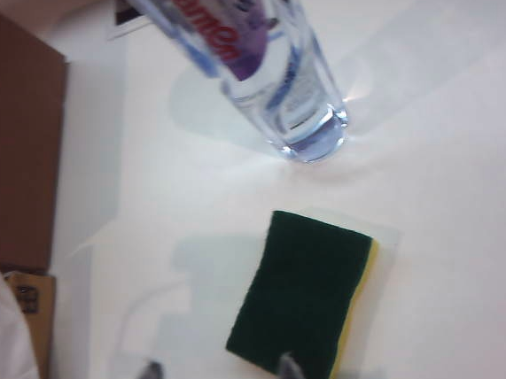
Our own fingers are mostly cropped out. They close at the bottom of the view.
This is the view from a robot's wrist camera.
Moving straight along its axis, the tool tip reaches the level of the sponge after 13.0 cm.
Laterally, the sponge lies away from the gripper tips by 3.4 cm to the right.
